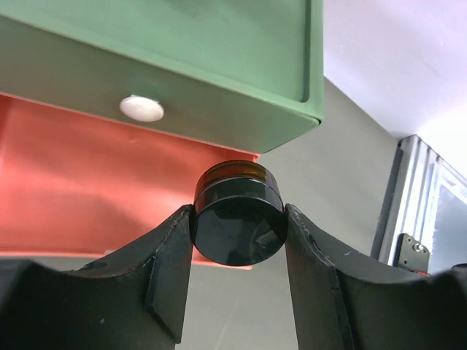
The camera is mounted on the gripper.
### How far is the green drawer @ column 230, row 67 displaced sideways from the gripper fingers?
left 0.5cm

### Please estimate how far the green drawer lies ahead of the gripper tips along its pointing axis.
about 4.8cm

